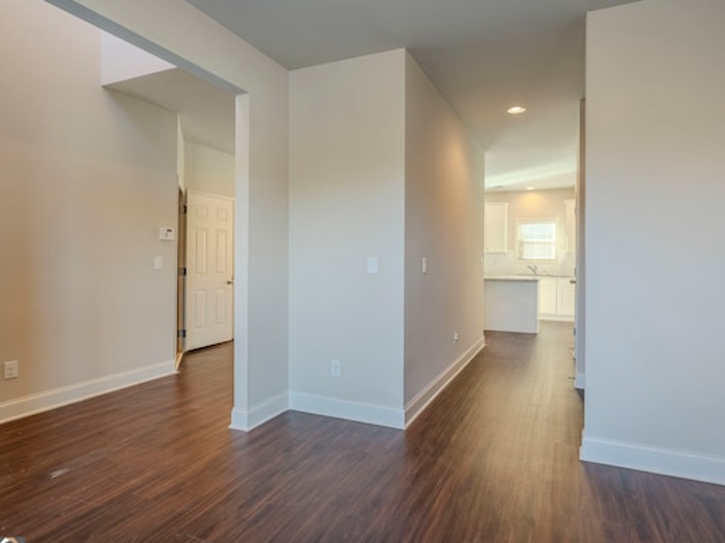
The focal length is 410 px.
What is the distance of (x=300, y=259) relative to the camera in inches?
134

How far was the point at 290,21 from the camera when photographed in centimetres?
267

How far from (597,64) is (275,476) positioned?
3.10 m

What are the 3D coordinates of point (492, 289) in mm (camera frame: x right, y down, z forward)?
(2268, 304, 6995)

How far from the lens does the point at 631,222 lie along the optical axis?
2.34m

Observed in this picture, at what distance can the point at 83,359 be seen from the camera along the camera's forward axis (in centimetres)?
373

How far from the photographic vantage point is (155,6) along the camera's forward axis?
2.33 metres

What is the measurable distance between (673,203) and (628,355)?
93 centimetres

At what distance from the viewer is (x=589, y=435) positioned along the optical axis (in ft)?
8.12

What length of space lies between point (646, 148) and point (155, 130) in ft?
14.2

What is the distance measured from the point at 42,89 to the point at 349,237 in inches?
106

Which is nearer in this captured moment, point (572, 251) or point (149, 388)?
point (149, 388)

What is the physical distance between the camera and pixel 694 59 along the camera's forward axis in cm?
219

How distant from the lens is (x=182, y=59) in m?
2.54

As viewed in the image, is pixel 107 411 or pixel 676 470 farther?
pixel 107 411

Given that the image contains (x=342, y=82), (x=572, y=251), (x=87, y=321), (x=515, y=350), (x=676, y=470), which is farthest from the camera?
(x=572, y=251)

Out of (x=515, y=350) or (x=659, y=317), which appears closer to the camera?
(x=659, y=317)

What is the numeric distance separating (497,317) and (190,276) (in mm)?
4880

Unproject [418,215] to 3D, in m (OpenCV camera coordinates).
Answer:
(0.46, -0.45, 3.28)

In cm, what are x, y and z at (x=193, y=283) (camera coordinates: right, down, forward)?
(-224, 16, 561)

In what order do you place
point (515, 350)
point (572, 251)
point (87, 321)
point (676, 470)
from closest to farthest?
point (676, 470)
point (87, 321)
point (515, 350)
point (572, 251)

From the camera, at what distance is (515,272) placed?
8.97 metres

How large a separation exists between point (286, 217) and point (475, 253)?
9.33ft
